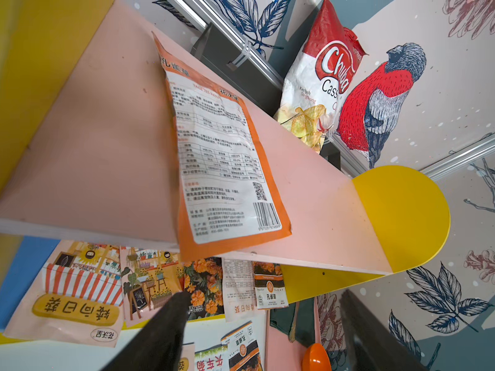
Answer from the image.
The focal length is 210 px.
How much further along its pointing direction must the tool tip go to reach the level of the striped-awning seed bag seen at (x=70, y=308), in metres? About 0.098 metres.
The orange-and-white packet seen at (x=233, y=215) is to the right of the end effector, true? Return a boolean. False
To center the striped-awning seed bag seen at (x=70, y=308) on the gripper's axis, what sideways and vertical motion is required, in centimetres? Left: 23.4 centimetres / down: 15.4 centimetres.
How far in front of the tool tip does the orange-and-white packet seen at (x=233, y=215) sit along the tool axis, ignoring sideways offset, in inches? About 2.4 inches.
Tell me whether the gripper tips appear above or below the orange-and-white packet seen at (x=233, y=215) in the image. Below.
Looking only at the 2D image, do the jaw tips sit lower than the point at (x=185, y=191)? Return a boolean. True.
